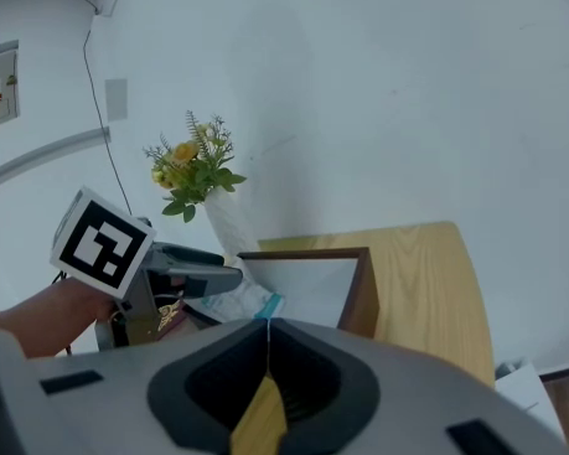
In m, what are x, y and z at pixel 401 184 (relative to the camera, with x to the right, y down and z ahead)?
(0.210, -0.077, 0.308)

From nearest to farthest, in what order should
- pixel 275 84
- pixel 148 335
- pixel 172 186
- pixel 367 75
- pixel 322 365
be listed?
pixel 322 365, pixel 148 335, pixel 367 75, pixel 275 84, pixel 172 186

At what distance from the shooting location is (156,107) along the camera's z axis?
521 millimetres

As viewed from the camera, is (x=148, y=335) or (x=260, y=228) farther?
(x=260, y=228)

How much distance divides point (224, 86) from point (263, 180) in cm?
25.5

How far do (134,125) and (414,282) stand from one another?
43.59 inches

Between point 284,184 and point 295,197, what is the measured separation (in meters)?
0.04

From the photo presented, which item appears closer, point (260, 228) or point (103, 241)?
point (103, 241)

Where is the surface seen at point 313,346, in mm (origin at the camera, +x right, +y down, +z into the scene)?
(13, 51, 73)

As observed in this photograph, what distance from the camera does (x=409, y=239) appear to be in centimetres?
29.9

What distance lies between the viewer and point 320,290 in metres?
0.24

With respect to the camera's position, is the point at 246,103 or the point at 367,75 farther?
the point at 246,103

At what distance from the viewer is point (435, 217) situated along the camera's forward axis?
0.981ft

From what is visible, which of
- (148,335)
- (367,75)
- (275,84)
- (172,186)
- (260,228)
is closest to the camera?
(148,335)

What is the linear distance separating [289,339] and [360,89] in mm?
361

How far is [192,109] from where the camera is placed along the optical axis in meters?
0.45

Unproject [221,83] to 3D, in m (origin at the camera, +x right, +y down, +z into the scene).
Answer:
(-0.147, -0.354, 0.374)

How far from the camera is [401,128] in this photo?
266 mm

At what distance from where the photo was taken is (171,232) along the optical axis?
31.94 inches

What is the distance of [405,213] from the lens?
1.067 feet

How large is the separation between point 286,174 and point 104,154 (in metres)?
0.92

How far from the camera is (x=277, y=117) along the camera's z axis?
0.36m

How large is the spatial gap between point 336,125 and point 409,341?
0.34 m
